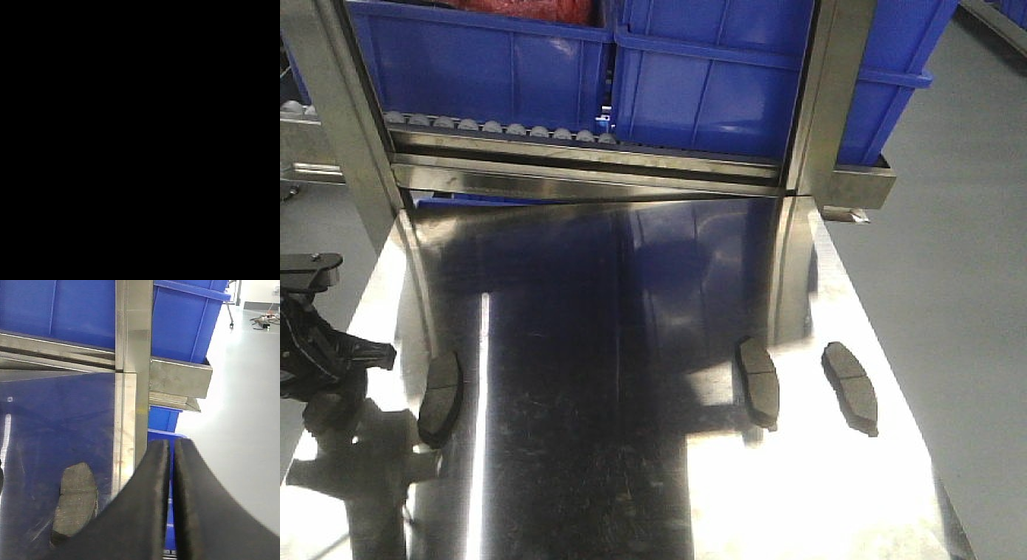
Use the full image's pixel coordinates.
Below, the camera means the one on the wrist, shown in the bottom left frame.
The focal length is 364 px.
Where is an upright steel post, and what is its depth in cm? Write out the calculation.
Location: (135, 320)
Edges: (114, 352), (150, 353)
Span in the image = √((150 − 114)² + (353 − 352)²) = 36 px
True span ≈ 6.4 cm
Depth = focal length × true span / span in the image = 364 × 6.4 / 36 = 64.7 cm
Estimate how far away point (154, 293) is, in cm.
70.7
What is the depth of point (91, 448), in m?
0.43
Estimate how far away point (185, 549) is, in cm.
6.9
